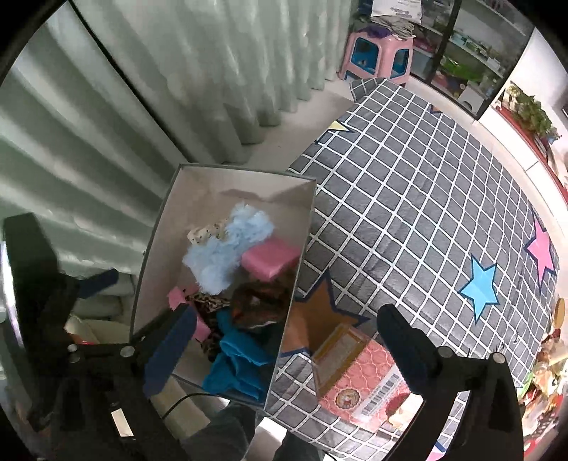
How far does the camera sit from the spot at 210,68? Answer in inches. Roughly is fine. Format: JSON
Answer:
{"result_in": 22}
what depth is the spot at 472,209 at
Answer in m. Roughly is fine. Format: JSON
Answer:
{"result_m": 0.34}
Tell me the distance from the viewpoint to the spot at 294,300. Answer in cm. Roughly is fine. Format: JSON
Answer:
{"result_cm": 33}
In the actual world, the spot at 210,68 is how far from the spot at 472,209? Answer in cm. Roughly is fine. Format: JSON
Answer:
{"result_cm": 86}
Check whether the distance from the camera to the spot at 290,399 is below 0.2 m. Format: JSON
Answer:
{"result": false}
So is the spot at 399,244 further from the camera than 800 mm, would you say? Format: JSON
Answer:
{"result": false}
